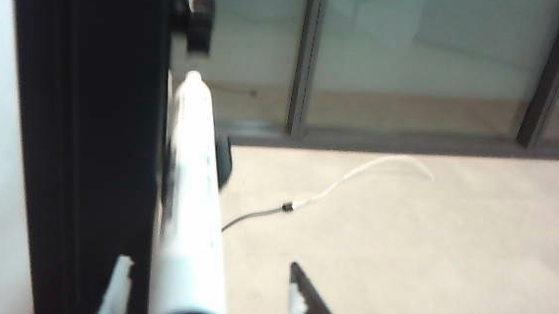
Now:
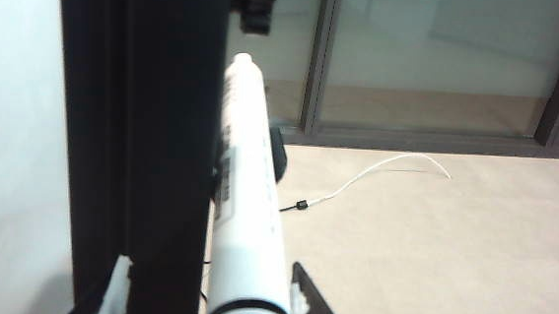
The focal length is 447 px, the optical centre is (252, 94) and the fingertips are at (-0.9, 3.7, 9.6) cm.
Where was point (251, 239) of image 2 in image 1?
[191, 254]
